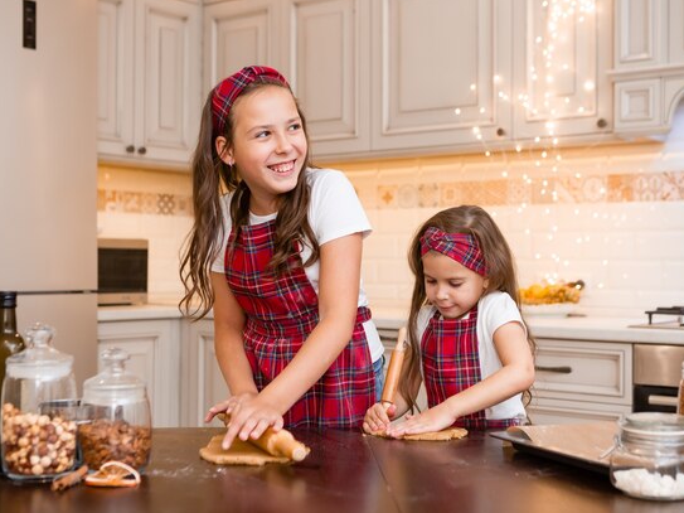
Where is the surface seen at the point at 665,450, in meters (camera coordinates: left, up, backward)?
(-0.35, -0.21, -1.00)

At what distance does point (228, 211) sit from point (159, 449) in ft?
2.09

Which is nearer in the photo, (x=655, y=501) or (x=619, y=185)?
(x=655, y=501)

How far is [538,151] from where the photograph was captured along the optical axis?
10.9 ft

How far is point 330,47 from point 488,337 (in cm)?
200

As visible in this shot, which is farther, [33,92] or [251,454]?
[33,92]

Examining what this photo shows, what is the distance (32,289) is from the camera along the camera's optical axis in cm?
281

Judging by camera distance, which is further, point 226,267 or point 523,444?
point 226,267

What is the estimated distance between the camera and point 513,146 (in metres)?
3.09

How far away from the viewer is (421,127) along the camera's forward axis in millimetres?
3255

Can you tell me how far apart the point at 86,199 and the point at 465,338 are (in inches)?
63.8

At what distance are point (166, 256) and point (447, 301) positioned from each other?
2.52 m

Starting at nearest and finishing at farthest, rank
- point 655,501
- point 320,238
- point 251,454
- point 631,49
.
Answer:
point 655,501 → point 251,454 → point 320,238 → point 631,49

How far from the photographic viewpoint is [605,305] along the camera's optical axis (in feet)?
10.4

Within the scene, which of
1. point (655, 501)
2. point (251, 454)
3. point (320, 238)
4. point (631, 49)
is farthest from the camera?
point (631, 49)

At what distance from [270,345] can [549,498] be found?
0.84 m

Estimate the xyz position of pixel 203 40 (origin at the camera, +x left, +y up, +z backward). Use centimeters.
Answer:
(57, 88, -384)

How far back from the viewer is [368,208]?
146 inches

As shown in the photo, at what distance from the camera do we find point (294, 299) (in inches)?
68.2

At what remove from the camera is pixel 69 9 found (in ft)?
9.63

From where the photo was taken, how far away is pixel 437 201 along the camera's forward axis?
140 inches

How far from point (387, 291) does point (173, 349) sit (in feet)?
2.77

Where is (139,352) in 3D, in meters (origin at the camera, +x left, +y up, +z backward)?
(0.72, -0.34, -3.34)
